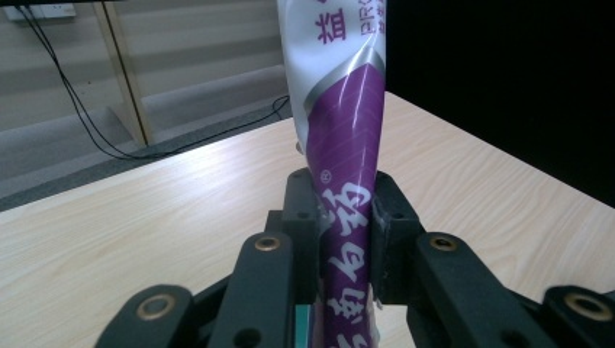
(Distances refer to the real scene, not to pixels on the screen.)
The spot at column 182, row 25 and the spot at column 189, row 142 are 20.9 in apart.
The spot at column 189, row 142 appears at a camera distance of 60.3 in.
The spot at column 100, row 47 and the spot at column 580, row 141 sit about 56.1 in from each other.
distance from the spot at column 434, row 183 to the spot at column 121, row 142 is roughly 57.6 in
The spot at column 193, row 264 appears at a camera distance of 11.7 in.
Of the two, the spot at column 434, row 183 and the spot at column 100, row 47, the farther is the spot at column 100, row 47.
